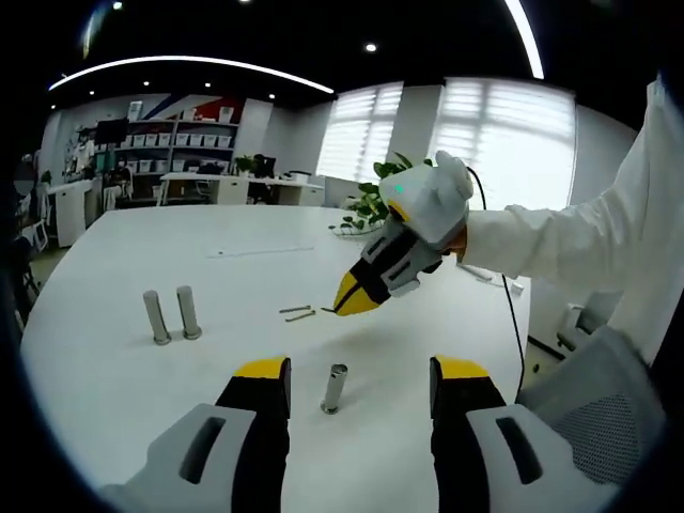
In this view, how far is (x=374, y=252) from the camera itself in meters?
0.253

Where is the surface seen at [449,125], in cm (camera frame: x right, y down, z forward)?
(113.6, -165.7, 224.7)

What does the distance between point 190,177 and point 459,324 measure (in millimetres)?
3152

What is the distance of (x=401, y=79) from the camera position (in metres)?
2.594

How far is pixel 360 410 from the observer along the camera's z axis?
19.4 centimetres

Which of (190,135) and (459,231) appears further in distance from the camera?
(190,135)

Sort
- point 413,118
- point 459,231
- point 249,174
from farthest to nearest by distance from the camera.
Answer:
point 249,174 → point 413,118 → point 459,231

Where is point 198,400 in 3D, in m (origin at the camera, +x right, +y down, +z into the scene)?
(-0.152, 0.134, 0.145)

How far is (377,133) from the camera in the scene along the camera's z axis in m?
3.065

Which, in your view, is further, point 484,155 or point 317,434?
point 484,155

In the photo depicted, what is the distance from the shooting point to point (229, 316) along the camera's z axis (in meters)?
0.274

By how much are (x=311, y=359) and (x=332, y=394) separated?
0.265ft

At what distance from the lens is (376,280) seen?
0.786 feet

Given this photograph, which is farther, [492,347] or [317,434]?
[492,347]

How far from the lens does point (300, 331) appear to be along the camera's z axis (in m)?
0.291

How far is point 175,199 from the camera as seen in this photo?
3.281 m

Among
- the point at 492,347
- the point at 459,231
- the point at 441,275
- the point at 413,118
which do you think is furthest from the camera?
the point at 413,118

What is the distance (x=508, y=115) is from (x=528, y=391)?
9.062 ft

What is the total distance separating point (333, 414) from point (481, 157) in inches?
104.99

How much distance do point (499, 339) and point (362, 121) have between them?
3.809 metres

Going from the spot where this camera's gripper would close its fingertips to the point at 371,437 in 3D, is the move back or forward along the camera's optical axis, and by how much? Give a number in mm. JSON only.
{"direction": "forward", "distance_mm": 49}

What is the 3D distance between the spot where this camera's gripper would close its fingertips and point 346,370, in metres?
0.062

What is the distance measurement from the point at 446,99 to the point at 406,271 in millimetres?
3078

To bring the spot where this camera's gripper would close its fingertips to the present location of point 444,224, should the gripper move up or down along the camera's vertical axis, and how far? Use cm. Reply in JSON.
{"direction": "up", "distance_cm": 9.0}

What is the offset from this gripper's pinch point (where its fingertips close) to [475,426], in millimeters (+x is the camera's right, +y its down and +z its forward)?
(33, -7, -67)

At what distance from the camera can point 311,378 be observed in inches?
8.68

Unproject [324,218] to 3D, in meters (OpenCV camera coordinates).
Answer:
(-0.151, -0.196, 1.032)
